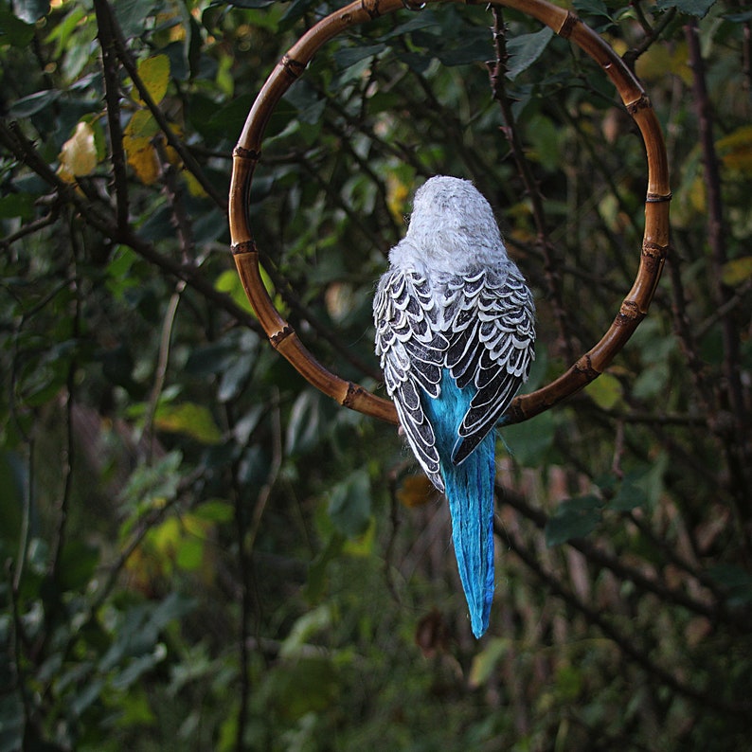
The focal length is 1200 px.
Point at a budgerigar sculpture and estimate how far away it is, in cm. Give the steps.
Position in the image: (456, 358)
Edges: (441, 176), (475, 635)
Apparent span = √((475 - 441)² + (635 - 176)²) = 460 px
Physical span ≈ 18.5 cm
Distance from the camera = focal length · physical span / apparent span = 1200 · 18.5 / 460 = 48.3 cm
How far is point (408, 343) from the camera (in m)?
0.484
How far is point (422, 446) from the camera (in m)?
0.473
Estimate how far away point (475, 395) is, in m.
0.474
